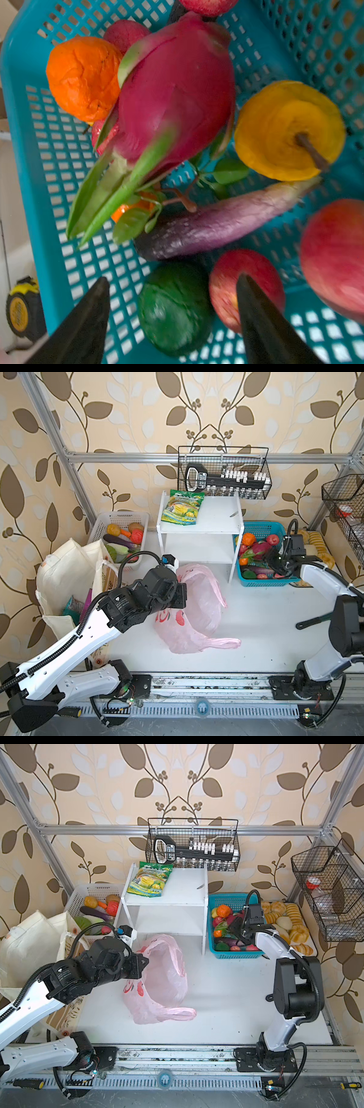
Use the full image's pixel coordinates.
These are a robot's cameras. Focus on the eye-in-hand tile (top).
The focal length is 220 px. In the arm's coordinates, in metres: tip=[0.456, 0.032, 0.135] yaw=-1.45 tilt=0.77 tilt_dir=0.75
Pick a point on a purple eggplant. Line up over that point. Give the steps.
Purple eggplant: pixel (218, 221)
Where the gripper would land: (228, 245)
Offset right in the picture ≈ -0.006 m
Offset up in the picture ≈ 0.018 m
Picture right, in the arm's axes = (cos(yaw), sin(yaw)) = (cos(-1.45), sin(-1.45)) = (0.121, -0.993)
Picture up, in the arm's axes = (-sin(yaw), cos(yaw)) = (0.993, 0.121)
Move = offset right · picture right + offset up · picture up = -0.006 · (0.121, -0.993) + 0.018 · (0.993, 0.121) = (0.017, 0.008) m
Goal = tip + move = (0.456, 0.032) + (0.017, 0.008) = (0.473, 0.040) m
Length of the move = √(0.017² + 0.008²) = 0.019 m
Lined up to begin with (within 0.02 m)? 0.019 < 0.02, so yes
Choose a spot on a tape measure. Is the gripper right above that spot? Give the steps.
Tape measure: pixel (20, 308)
Where the gripper would land: (228, 245)
Offset right in the picture ≈ -0.302 m
Offset up in the picture ≈ -0.111 m
Picture right, in the arm's axes = (cos(yaw), sin(yaw)) = (cos(-1.45), sin(-1.45)) = (0.121, -0.993)
Picture up, in the arm's axes = (-sin(yaw), cos(yaw)) = (0.993, 0.121)
Move = offset right · picture right + offset up · picture up = -0.302 · (0.121, -0.993) + (-0.111) · (0.993, 0.121) = (-0.147, 0.286) m
Goal = tip + move = (0.456, 0.032) + (-0.147, 0.286) = (0.309, 0.318) m
Length of the move = √((-0.147)² + 0.286²) = 0.322 m
Lined up (within 0.02 m)? 0.322 ≥ 0.02, so no
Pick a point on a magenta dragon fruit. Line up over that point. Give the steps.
Magenta dragon fruit: pixel (174, 91)
Where the gripper would land: (228, 245)
Offset right in the picture ≈ -0.014 m
Offset up in the picture ≈ 0.099 m
Picture right, in the arm's axes = (cos(yaw), sin(yaw)) = (cos(-1.45), sin(-1.45)) = (0.121, -0.993)
Picture up, in the arm's axes = (-sin(yaw), cos(yaw)) = (0.993, 0.121)
Move = offset right · picture right + offset up · picture up = -0.014 · (0.121, -0.993) + 0.099 · (0.993, 0.121) = (0.097, 0.026) m
Goal = tip + move = (0.456, 0.032) + (0.097, 0.026) = (0.553, 0.058) m
Length of the move = √(0.097² + 0.026²) = 0.100 m
Lined up to begin with (within 0.02 m)? 0.100 ≥ 0.02, so no
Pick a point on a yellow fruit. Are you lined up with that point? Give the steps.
Yellow fruit: pixel (289, 131)
Where the gripper would land: (228, 245)
Offset right in the picture ≈ 0.049 m
Offset up in the picture ≈ 0.069 m
Picture right, in the arm's axes = (cos(yaw), sin(yaw)) = (cos(-1.45), sin(-1.45)) = (0.121, -0.993)
Picture up, in the arm's axes = (-sin(yaw), cos(yaw)) = (0.993, 0.121)
Move = offset right · picture right + offset up · picture up = 0.049 · (0.121, -0.993) + 0.069 · (0.993, 0.121) = (0.074, -0.040) m
Goal = tip + move = (0.456, 0.032) + (0.074, -0.040) = (0.530, -0.008) m
Length of the move = √(0.074² + (-0.040)²) = 0.084 m
Lined up (within 0.02 m)? 0.084 ≥ 0.02, so no
